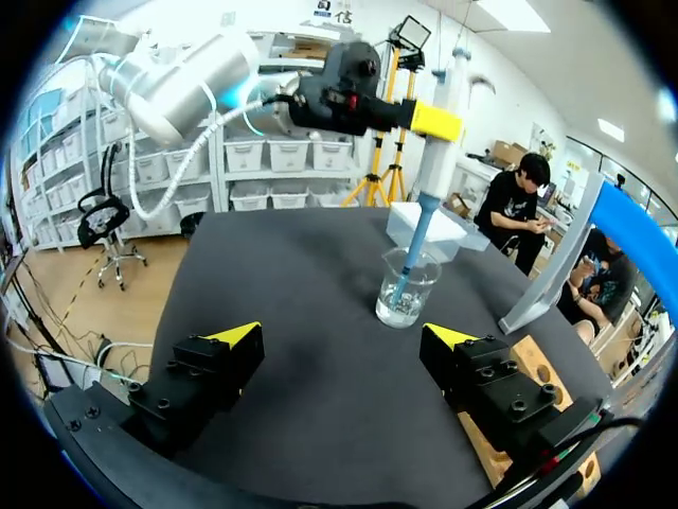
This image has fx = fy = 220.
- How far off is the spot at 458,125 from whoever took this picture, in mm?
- Around 141 mm
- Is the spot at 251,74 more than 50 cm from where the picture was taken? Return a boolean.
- False
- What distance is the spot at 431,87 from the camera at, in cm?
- Around 180.7 cm
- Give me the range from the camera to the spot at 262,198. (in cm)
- Around 159.6 cm
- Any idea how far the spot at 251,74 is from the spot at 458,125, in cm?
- Around 27.7 cm
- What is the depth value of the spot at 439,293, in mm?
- Around 325 mm
